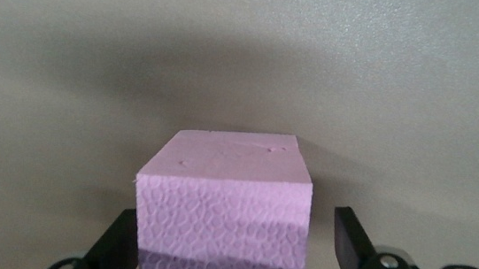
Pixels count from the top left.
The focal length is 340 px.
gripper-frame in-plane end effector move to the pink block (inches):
left: 0.0; up: 1.2
